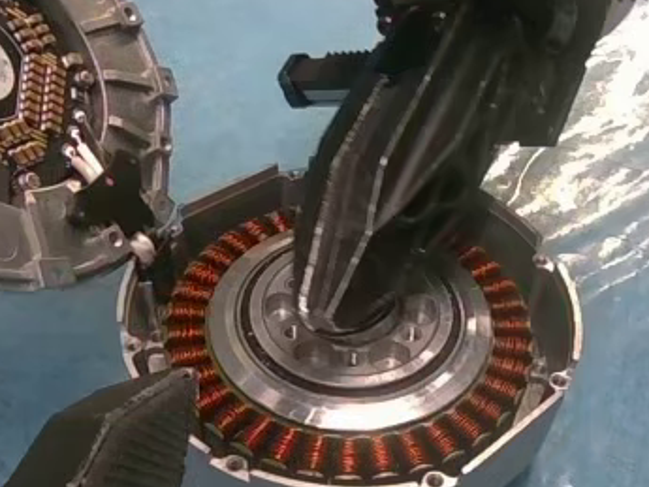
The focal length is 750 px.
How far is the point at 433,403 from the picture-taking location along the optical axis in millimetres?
137

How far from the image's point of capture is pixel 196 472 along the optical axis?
129mm

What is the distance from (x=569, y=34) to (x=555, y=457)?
0.300ft

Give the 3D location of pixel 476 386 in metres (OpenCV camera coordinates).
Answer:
(0.030, 0.028, 0.141)

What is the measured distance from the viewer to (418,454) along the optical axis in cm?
13.0

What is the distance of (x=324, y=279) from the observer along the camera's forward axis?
0.440ft

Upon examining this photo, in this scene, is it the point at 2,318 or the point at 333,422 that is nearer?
the point at 333,422

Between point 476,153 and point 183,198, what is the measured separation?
0.10 metres

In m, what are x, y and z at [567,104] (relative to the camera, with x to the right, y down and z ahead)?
(0.056, -0.032, 0.172)

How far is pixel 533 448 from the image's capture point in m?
0.14

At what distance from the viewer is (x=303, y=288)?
0.14 m

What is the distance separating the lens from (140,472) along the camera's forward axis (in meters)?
0.08

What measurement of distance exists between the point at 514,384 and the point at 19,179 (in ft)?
0.34

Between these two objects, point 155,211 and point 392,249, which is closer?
point 392,249

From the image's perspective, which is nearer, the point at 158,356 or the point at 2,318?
the point at 158,356

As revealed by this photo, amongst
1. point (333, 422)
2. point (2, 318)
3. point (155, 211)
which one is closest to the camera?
point (333, 422)

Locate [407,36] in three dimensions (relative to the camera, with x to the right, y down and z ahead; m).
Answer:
(0.017, -0.042, 0.155)

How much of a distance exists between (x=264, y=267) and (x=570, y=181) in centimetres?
11.7

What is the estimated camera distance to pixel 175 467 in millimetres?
95

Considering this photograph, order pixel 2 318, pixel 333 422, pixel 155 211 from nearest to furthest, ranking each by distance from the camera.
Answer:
pixel 333 422 < pixel 155 211 < pixel 2 318

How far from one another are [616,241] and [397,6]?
9.8 cm

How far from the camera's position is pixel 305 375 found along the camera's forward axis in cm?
14.0

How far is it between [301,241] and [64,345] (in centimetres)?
7.4
